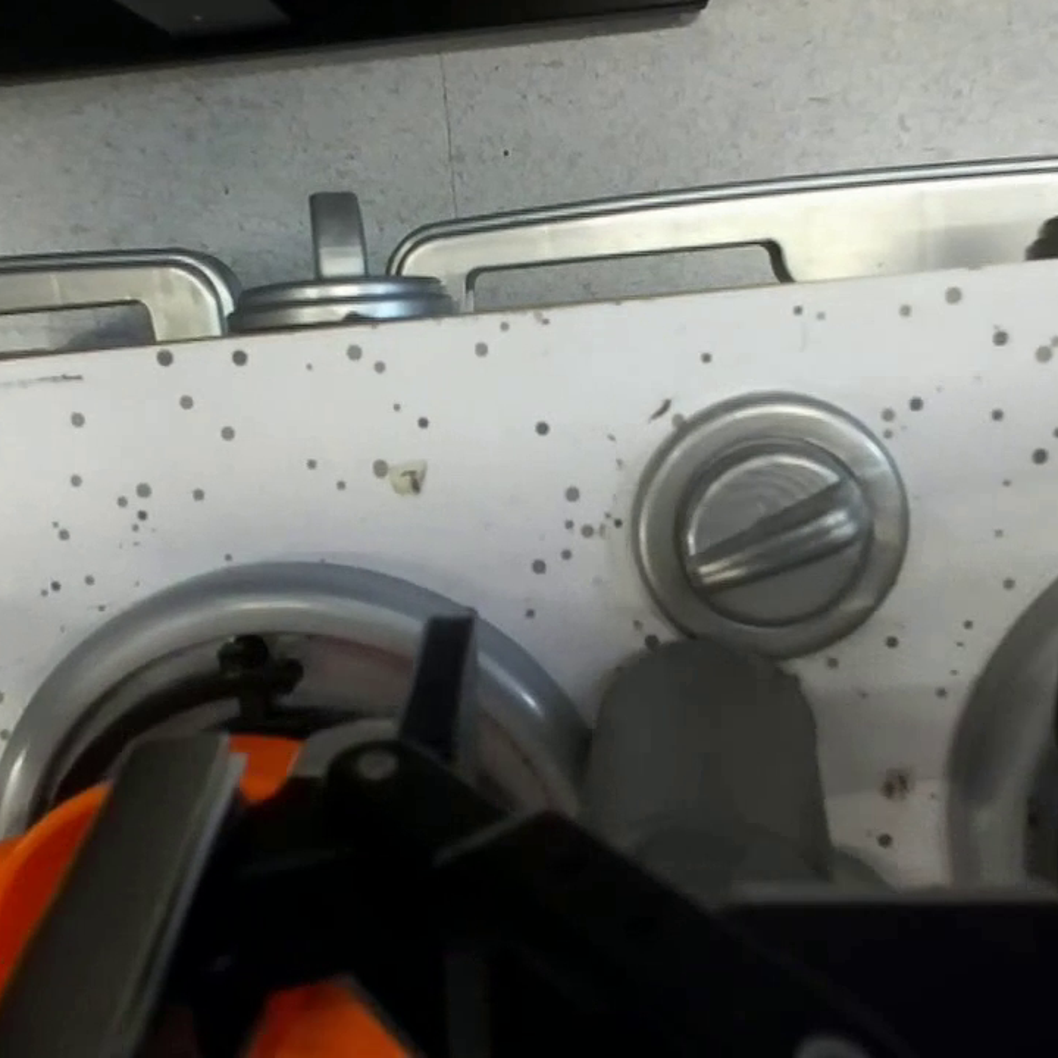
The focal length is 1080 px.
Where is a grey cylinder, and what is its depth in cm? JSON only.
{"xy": [706, 803], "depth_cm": 17.3}
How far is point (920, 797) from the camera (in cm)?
22.8
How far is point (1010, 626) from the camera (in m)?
0.22
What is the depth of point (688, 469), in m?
0.21
